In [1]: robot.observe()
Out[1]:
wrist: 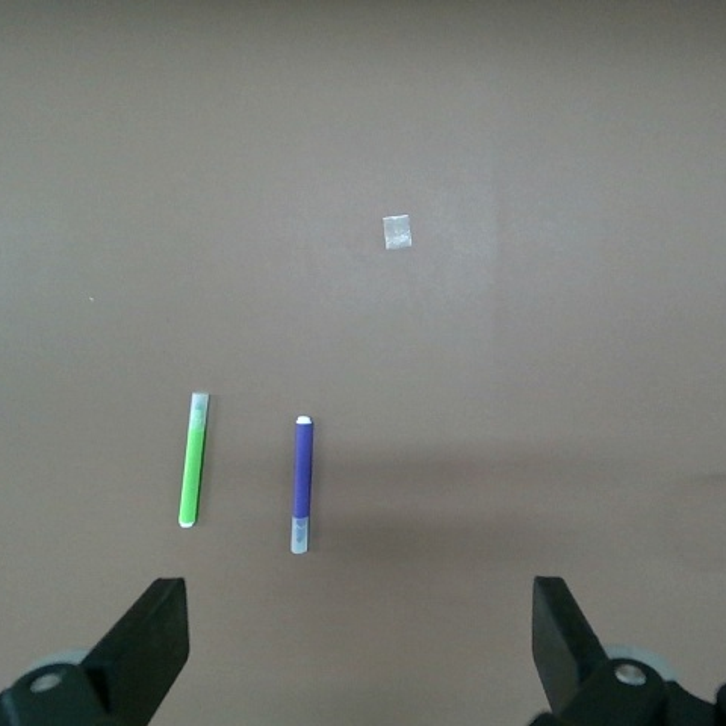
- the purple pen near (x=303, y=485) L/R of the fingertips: Left
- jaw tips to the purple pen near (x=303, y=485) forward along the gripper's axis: 396 mm
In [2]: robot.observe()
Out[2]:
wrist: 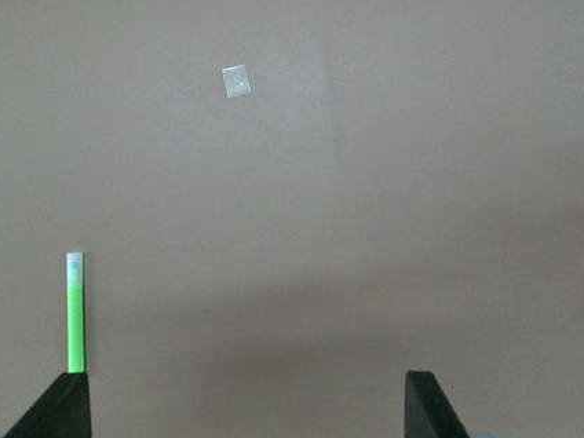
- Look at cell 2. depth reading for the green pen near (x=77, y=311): 552 mm
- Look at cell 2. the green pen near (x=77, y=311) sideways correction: 203 mm left
